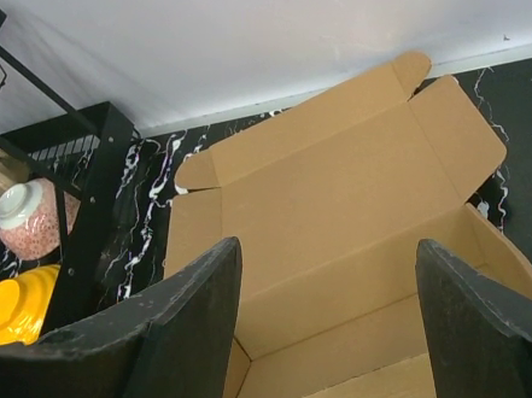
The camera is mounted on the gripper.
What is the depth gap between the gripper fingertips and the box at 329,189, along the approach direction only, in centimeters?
23.3

